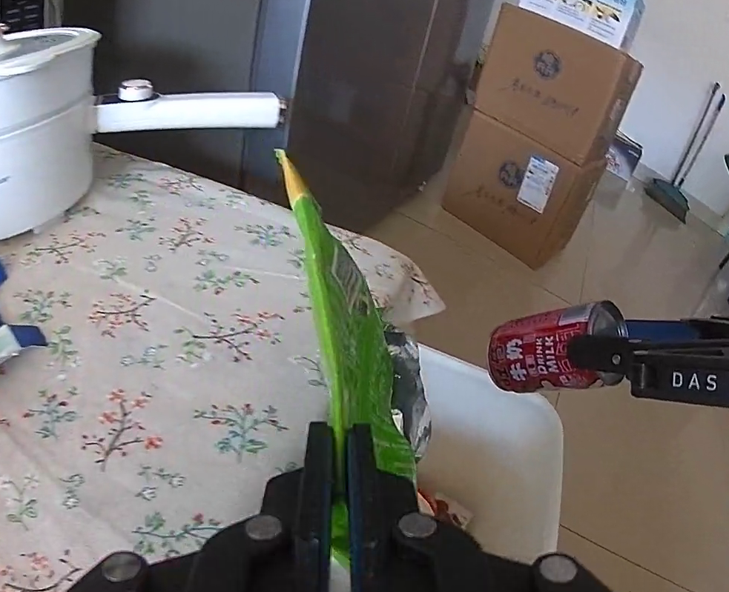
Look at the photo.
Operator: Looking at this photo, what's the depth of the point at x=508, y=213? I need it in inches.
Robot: 43.5 inches
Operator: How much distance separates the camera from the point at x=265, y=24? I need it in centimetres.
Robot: 48.0 centimetres
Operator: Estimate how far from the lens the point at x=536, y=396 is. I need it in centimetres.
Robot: 41.1 centimetres
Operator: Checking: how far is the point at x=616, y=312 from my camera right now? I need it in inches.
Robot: 9.6 inches
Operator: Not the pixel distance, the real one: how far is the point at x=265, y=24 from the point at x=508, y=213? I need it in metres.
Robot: 0.797 metres
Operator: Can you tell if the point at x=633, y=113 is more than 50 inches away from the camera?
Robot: yep
